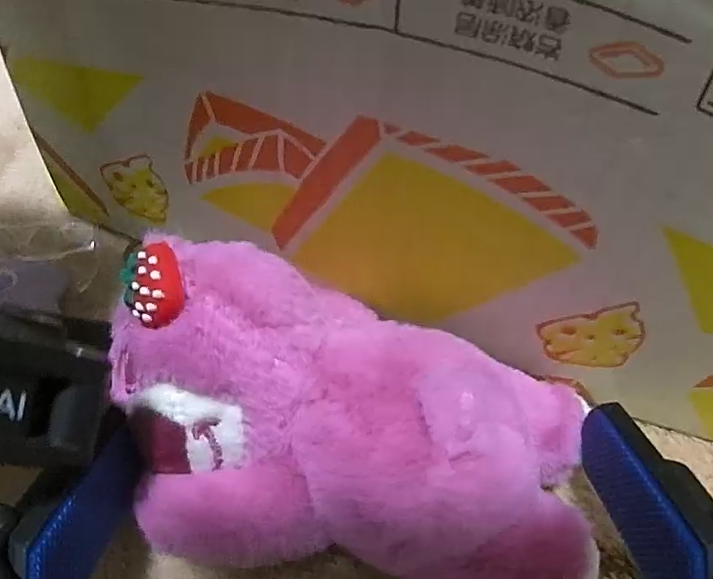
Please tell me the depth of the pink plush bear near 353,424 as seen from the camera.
Roughly 8.6 cm from the viewpoint.
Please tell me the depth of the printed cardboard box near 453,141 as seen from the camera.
Roughly 8.3 cm from the viewpoint.
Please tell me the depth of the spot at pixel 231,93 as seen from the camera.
Roughly 9.4 cm from the viewpoint.
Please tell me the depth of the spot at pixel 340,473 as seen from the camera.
Roughly 8.3 cm from the viewpoint.
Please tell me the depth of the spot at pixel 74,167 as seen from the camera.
Roughly 14.0 cm from the viewpoint.
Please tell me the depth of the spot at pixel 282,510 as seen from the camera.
Roughly 8.5 cm from the viewpoint.
